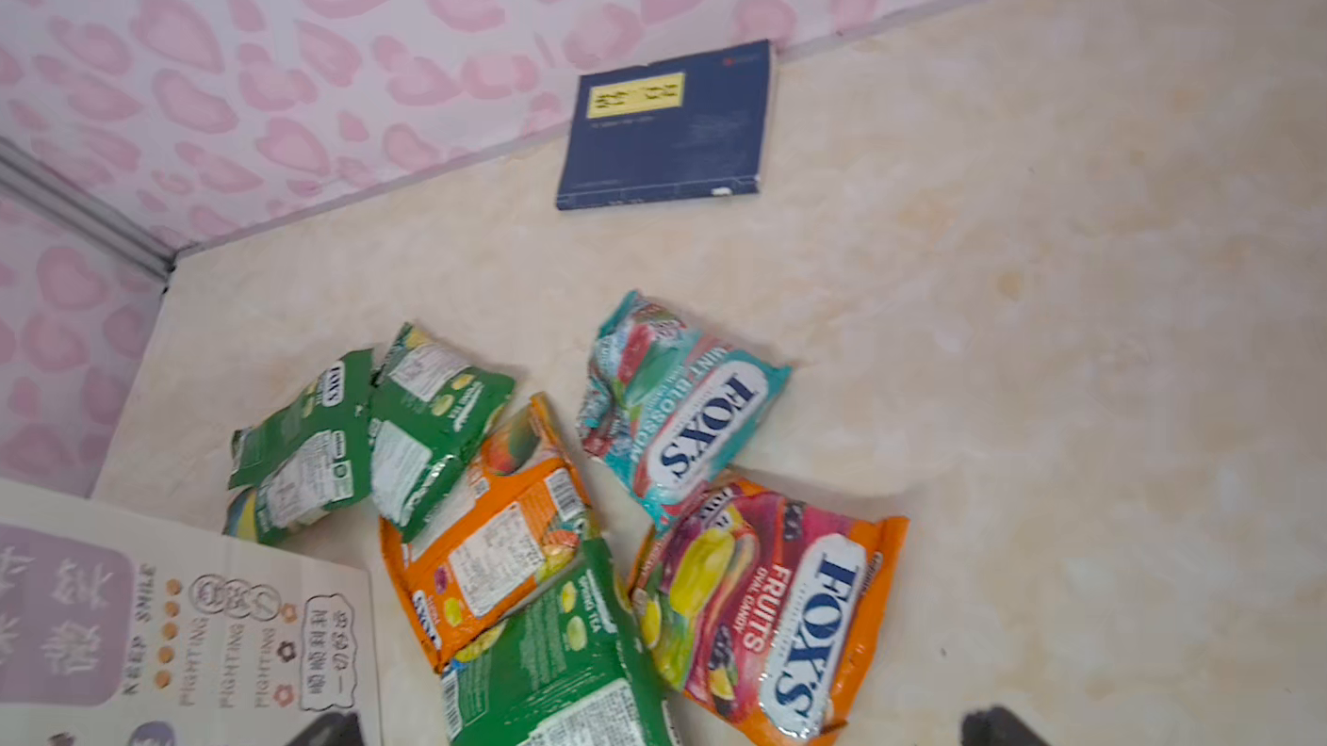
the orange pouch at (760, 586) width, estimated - 6 in
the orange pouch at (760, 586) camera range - 14 in
